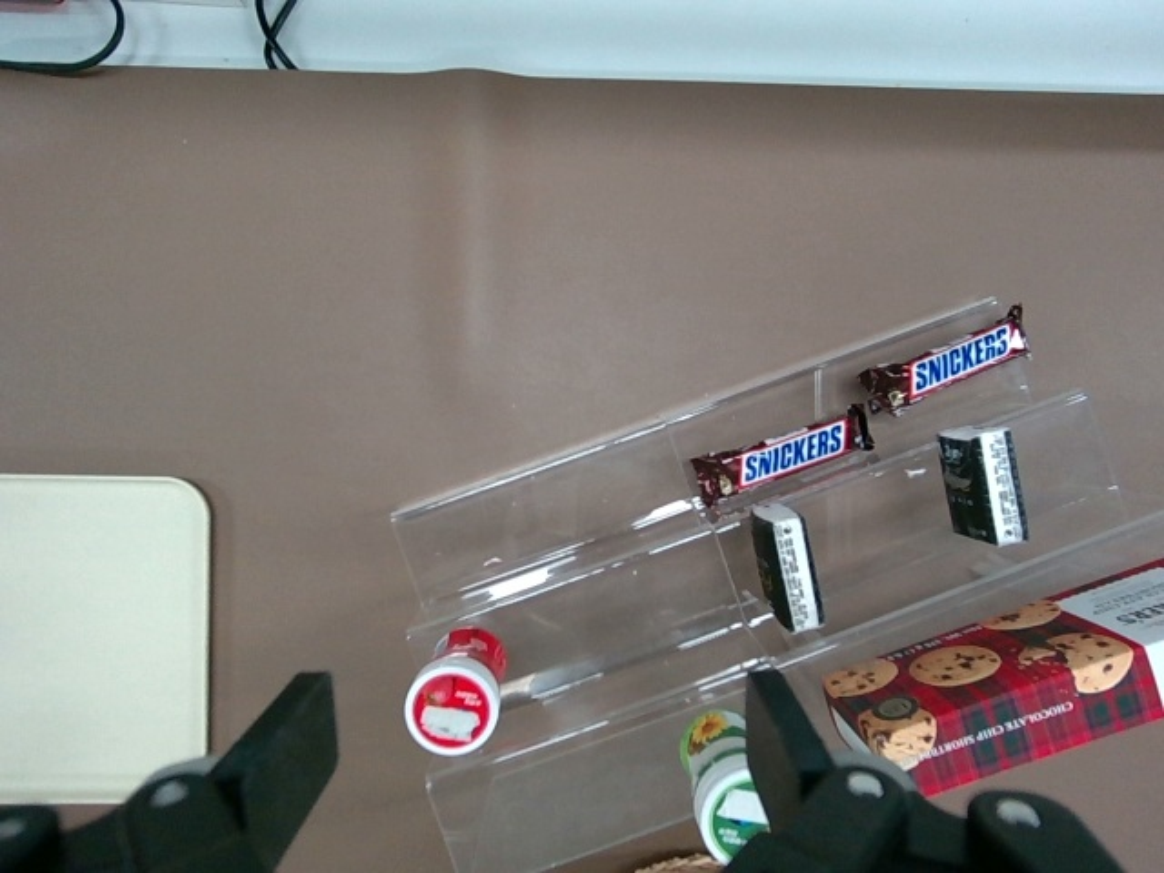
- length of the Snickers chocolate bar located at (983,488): 74 mm
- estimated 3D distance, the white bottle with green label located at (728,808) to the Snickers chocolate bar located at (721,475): 215 mm
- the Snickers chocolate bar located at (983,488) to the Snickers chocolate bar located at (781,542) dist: 132 mm
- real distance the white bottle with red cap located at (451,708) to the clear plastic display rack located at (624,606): 213 mm
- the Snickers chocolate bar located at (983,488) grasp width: 44 mm
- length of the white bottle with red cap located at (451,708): 77 mm
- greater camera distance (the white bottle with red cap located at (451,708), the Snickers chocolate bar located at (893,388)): The Snickers chocolate bar
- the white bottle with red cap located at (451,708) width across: 51 mm
